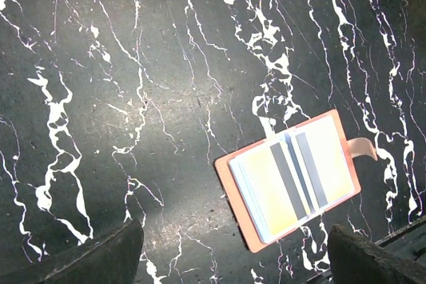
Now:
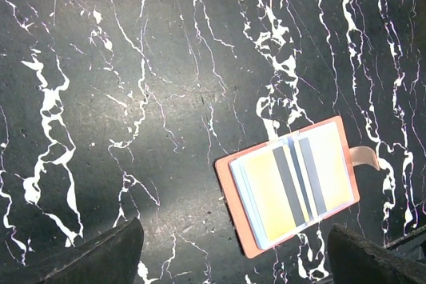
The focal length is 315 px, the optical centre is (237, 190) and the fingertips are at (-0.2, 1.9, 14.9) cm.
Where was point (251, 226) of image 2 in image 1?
[253, 221]
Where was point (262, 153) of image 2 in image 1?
[260, 150]
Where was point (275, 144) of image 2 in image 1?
[272, 141]
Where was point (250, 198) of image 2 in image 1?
[251, 195]
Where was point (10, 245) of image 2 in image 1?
[27, 249]
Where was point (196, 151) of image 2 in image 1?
[195, 152]
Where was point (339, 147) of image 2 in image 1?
[336, 140]
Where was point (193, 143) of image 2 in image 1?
[193, 145]
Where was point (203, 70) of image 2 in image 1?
[198, 74]
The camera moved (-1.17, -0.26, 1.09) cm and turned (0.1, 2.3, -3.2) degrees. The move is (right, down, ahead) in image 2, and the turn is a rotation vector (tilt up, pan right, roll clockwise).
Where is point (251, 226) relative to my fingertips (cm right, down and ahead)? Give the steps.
Match in image 1: (253, 221)
Lens distortion: small
Without the rotation = (253, 221) rotated by (-0.1, -2.3, 3.2) degrees = (239, 222)
Disparity in x = 239 - 251 = -12 px
Pixels from centre = 239 - 237 = 2 px
Depth = (focal length · move right - pixels from centre · move ahead) / disparity = (315 · (-1.17) - 2 · 1.09) / (-12) = (-368.55 - 2.18) / (-12) = -370.73 / (-12) = 30.9 cm
Right of the camera = (x - centre x) · depth / focal length = (251 - 237) · 30.9 / 315 = 1.4 cm
Down from the camera = (y - centre y) · depth / focal length = (226 - 190) · 30.9 / 315 = 3.5 cm
Offset = (right, down, depth) - fingertips = (1.4, 3.5, 30.9) - (-0.2, 1.9, 14.9) = (1.6, 1.6, 16.0) cm
Would the fingertips close on that exact spot? no
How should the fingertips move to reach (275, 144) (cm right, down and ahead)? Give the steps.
Match in image 1: (272, 141)
Lens distortion: small
Without the rotation = (272, 141) rotated by (-0.1, -2.3, 3.2) degrees = (262, 143)
Disparity in x = 262 - 275 = -13 px
Pixels from centre = 262 - 237 = 25 px
Depth = (focal length · move right - pixels from centre · move ahead) / disparity = (315 · (-1.17) - 25 · 1.09) / (-13) = (-368.55 - 27.25) / (-13) = -395.8 / (-13) = 30.4 cm
Right of the camera = (x - centre x) · depth / focal length = (275 - 237) · 30.4 / 315 = 3.7 cm
Down from the camera = (y - centre y) · depth / focal length = (144 - 190) · 30.4 / 315 = -4.4 cm
Offset = (right, down, depth) - fingertips = (3.7, -4.4, 30.4) - (-0.2, 1.9, 14.9) = (3.9, -6.3, 15.5) cm
Would the fingertips close on that exact spot? no
